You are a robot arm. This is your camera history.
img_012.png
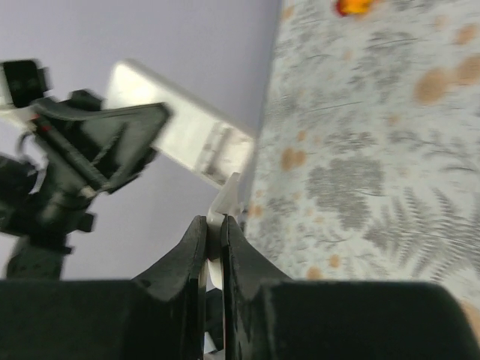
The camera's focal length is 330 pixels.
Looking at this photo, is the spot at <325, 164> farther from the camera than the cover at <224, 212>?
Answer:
yes
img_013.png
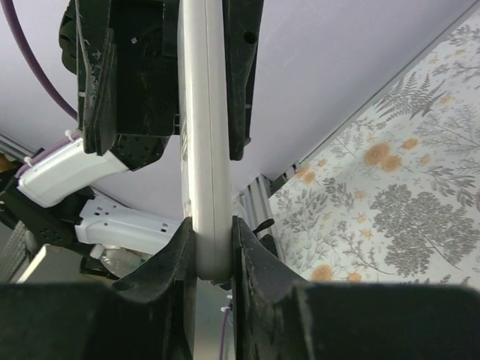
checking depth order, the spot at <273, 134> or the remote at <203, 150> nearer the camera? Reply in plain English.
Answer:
The remote at <203, 150> is closer to the camera.
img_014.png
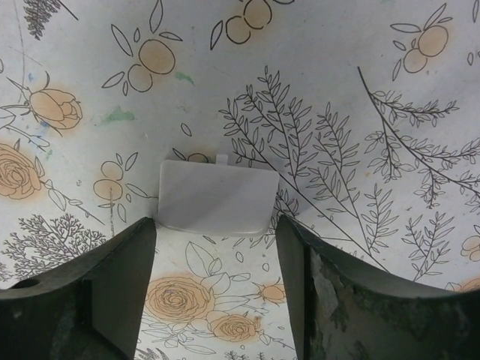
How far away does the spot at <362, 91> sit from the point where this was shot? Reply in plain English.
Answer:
About 12.3 centimeters.
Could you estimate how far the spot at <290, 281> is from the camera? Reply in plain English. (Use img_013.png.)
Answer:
7.6 centimeters, roughly.
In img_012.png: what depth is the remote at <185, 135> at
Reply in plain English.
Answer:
Approximately 25.4 centimeters.
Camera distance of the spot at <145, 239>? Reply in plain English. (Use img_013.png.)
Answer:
47.5 centimeters, roughly.
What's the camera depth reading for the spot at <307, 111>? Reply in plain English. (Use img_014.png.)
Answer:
The camera is 12.5 centimeters from the spot at <307, 111>.
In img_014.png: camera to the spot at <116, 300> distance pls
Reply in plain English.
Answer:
That's 9.1 centimeters.
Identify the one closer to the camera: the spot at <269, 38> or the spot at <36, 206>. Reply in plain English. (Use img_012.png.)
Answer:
The spot at <36, 206>, I think.
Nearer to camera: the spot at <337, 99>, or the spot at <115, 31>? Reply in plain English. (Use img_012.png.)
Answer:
Pretty sure it's the spot at <337, 99>.
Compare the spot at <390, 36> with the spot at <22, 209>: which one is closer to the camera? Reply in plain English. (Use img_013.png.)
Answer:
That would be the spot at <22, 209>.
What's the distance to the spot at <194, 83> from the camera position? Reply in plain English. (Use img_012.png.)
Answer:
The camera is 73.6 centimeters from the spot at <194, 83>.
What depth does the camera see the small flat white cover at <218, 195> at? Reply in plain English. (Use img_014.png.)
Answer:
It's about 13.5 centimeters away.
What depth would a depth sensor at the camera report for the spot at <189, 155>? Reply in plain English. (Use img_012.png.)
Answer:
Its depth is about 25.9 centimeters.
